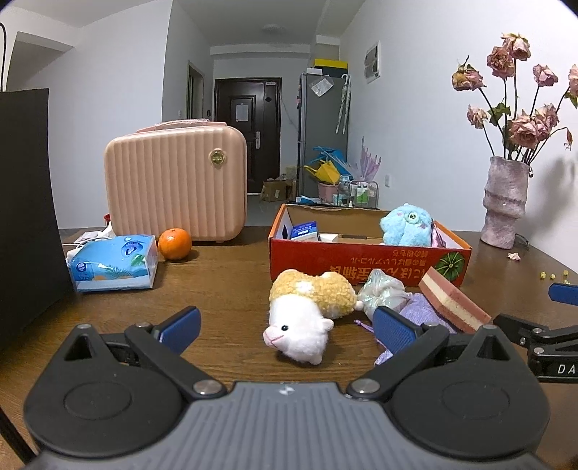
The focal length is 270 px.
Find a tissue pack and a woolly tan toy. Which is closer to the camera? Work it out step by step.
Tissue pack: at (117, 263), depth ≈ 34.1 cm
Woolly tan toy: at (332, 293), depth ≈ 30.0 cm
Depths: 30.0 < 34.1
Answer: woolly tan toy
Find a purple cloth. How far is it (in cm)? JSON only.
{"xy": [418, 310], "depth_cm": 26.8}
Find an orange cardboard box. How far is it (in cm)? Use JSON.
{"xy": [350, 250], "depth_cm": 37.8}
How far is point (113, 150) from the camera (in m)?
0.445
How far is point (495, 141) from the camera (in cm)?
76.0
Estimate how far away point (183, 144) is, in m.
0.460
